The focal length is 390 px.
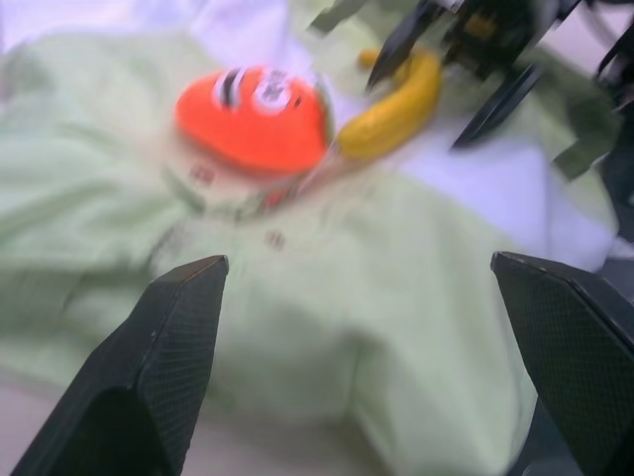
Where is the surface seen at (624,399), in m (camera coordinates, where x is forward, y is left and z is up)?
(0.059, -0.047, -0.024)

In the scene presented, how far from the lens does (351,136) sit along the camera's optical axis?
0.239 metres

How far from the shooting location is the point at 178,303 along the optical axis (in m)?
0.071

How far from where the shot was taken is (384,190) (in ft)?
0.756

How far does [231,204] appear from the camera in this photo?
0.215 m

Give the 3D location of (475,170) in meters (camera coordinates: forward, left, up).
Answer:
(0.252, -0.102, 0.045)

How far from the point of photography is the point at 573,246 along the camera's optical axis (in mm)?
251

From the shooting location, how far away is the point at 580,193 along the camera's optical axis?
0.279 m

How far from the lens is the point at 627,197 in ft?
0.937

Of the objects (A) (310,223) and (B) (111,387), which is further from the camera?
(A) (310,223)

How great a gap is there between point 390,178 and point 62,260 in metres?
0.177

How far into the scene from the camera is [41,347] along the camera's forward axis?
0.598 feet

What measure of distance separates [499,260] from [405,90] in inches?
7.42

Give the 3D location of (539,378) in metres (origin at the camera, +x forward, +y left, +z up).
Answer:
(0.081, -0.047, -0.029)

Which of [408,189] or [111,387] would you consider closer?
[111,387]

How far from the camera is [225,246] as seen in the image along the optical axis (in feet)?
0.607

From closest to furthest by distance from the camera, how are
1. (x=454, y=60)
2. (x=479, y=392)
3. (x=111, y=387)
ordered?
(x=111, y=387) → (x=479, y=392) → (x=454, y=60)

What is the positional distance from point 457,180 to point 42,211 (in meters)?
0.226

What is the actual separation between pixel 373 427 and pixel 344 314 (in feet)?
0.147

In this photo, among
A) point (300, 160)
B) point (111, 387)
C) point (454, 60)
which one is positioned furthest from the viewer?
point (454, 60)

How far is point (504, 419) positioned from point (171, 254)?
0.513 ft

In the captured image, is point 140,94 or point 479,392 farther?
point 140,94

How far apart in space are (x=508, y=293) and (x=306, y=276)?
0.098m
